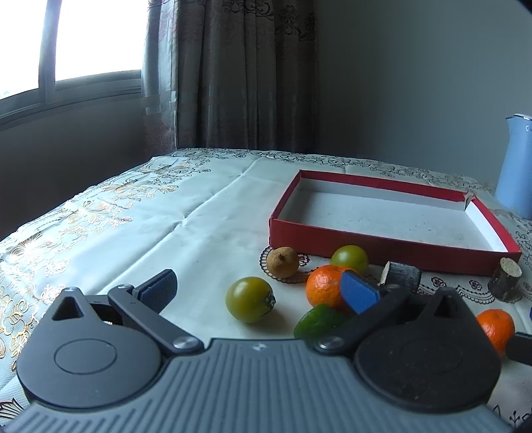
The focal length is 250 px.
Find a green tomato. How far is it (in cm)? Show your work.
Location: (251, 299)
Opposite edges: (236, 281), (263, 316)
Size in pixels = sqrt((263 - 236)**2 + (316 - 281)**2) = 44 px
Actual size ~ 3.1 cm
Depth = focal length * actual size / size in pixels = 250 * 3.1 / 44 = 17.6 cm
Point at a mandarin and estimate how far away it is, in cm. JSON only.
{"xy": [324, 288], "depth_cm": 16.5}
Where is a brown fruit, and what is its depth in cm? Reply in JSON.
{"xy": [283, 261], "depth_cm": 20.8}
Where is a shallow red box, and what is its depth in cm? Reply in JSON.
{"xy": [382, 246], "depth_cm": 21.3}
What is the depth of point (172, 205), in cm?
35.5
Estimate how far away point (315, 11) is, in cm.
103.7
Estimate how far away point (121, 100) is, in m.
0.710
